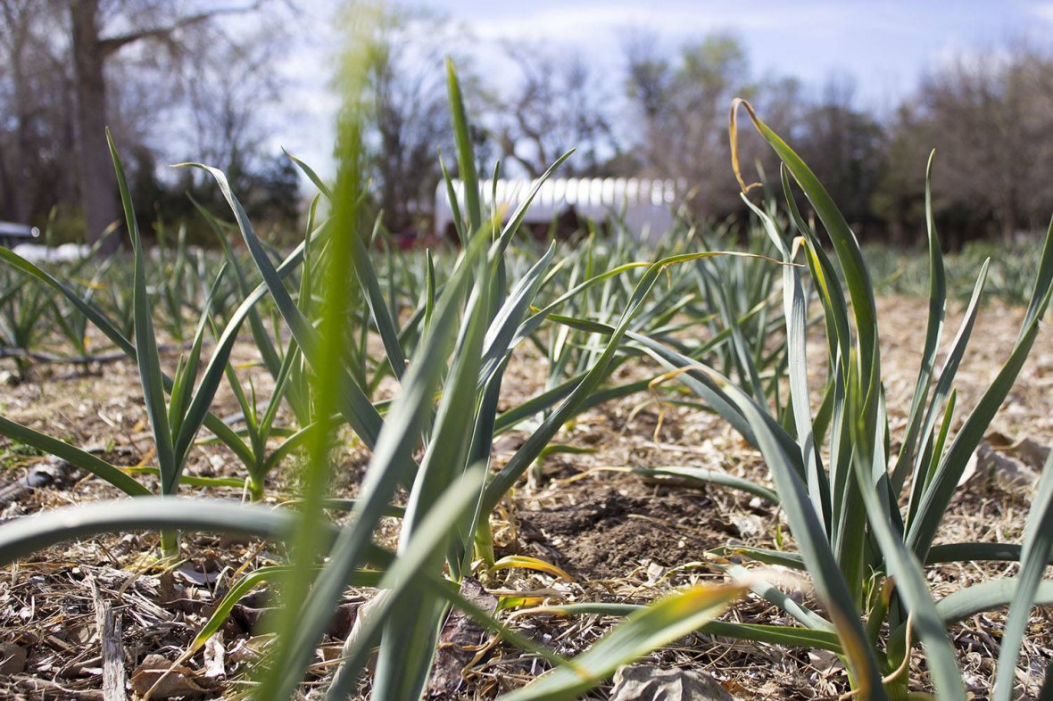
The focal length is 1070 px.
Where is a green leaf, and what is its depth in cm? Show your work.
Pixel: (147, 344)
Edges: (106, 133), (169, 492)
Apparent span = √((169 - 106)² + (492 - 133)²) = 364 px
True span ≈ 25.0 cm
Distance = focal length × true span / apparent span = 1070 × 25.0 / 364 = 73.5 cm
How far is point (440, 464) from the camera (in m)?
0.521
